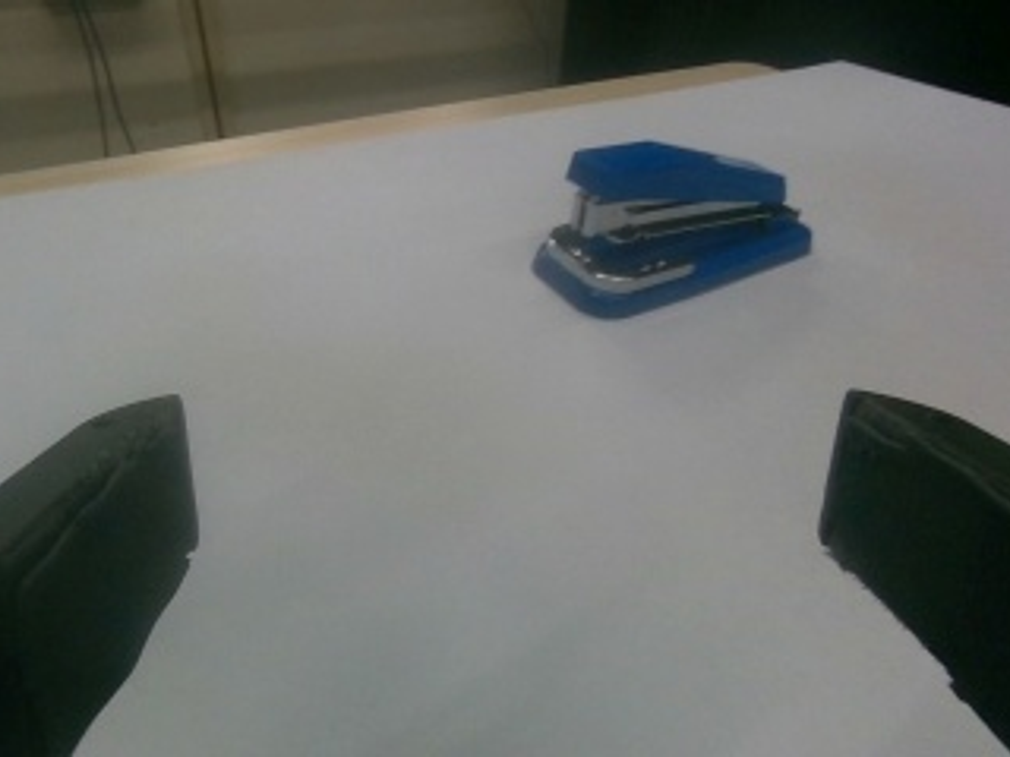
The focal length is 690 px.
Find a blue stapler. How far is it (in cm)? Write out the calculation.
Position in the image: (683, 225)
Edge pixels: (537, 256), (776, 176)
Apparent size = sqrt((776 - 537)**2 + (256 - 176)**2) = 252 px
Physical size ~ 11.4 cm
Distance from the camera = focal length * physical size / apparent size = 690 * 11.4 / 252 = 31.2 cm
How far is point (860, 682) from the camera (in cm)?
16.4
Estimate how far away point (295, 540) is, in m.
0.193
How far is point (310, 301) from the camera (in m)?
0.289
